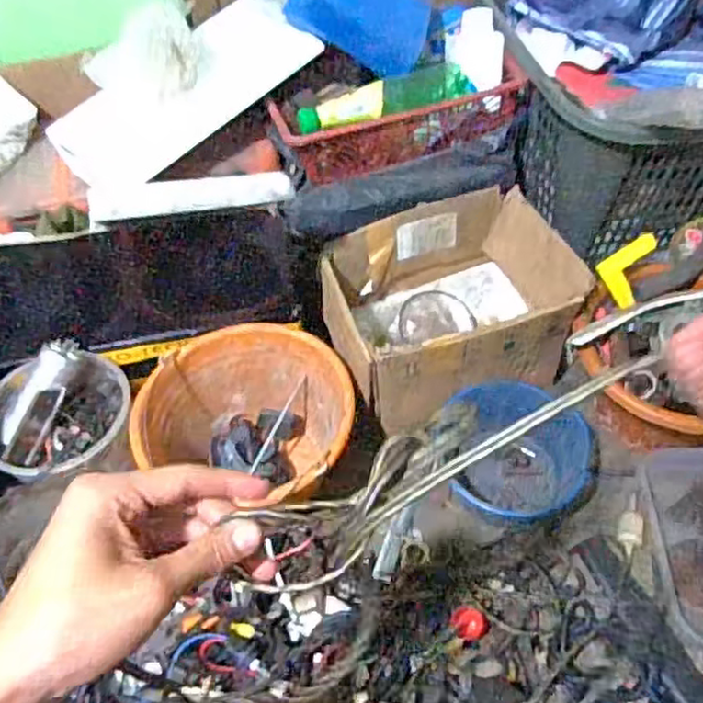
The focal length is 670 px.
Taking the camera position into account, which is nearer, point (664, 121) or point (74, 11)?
point (664, 121)

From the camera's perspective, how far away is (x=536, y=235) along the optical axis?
901mm

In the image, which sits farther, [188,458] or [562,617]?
[188,458]

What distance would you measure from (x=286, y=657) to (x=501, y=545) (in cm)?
29.5

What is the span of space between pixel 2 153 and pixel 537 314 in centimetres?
71.1

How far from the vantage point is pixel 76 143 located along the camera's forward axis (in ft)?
2.824

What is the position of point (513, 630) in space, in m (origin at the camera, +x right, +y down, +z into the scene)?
(0.182, 0.313, 0.733)

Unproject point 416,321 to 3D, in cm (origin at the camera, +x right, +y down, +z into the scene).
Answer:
(9.6, -4.2, 97.2)

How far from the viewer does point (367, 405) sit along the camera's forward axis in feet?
2.761

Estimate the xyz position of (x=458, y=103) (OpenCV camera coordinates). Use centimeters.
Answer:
(14.3, -32.6, 90.0)

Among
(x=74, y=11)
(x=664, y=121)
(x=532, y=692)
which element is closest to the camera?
(x=532, y=692)

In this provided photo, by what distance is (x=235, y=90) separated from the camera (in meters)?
0.870

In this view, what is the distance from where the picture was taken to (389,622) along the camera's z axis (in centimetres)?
72.7

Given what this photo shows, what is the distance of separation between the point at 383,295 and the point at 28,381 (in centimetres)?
47.3

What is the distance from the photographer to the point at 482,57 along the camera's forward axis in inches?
36.43

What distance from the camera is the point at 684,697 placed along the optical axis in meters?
0.679

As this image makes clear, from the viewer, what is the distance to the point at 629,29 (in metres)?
0.918

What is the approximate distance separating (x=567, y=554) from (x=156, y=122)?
0.739 m

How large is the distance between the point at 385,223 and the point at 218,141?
24.2 centimetres

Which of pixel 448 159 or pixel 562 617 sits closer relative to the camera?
pixel 562 617

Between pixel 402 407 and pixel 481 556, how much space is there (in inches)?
8.16

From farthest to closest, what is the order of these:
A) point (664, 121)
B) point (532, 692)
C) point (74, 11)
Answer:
1. point (74, 11)
2. point (664, 121)
3. point (532, 692)

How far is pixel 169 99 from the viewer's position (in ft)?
2.801
